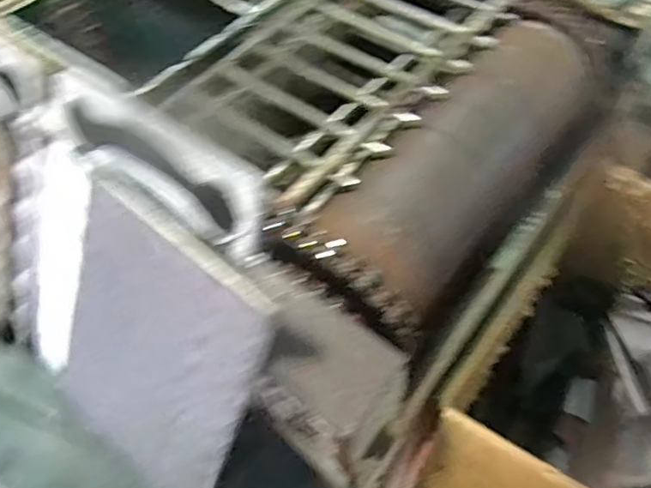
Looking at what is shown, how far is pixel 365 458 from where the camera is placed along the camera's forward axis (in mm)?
383

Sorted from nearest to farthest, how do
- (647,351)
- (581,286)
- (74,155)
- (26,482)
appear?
(74,155) → (26,482) → (647,351) → (581,286)

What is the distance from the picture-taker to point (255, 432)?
443mm

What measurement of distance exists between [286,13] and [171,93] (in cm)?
16.4

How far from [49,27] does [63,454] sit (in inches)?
15.86

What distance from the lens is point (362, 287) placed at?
1.276 ft

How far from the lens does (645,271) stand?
0.749 metres

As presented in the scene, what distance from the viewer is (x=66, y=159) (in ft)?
1.243

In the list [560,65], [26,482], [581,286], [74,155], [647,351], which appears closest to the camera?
[74,155]

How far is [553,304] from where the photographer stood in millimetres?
780

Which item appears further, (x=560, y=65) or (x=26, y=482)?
(x=560, y=65)

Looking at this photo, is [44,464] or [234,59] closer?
[44,464]

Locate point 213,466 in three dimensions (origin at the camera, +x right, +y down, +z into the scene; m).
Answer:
(-0.068, 0.140, 0.373)

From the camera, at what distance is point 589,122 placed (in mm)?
577

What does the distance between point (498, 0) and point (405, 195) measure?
11.18 inches

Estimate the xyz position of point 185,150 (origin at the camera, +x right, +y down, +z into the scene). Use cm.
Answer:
(-7.3, -5.1, 30.9)

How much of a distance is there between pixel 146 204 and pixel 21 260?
16.3cm

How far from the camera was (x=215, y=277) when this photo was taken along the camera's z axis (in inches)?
12.22

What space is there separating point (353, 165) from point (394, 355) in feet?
0.549

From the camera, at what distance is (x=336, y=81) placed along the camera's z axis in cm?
52.9

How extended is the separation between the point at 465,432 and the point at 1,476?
35.1cm

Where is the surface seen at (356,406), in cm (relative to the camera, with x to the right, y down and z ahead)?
(1.9, 9.3, 33.0)

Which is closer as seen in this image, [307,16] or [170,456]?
[170,456]
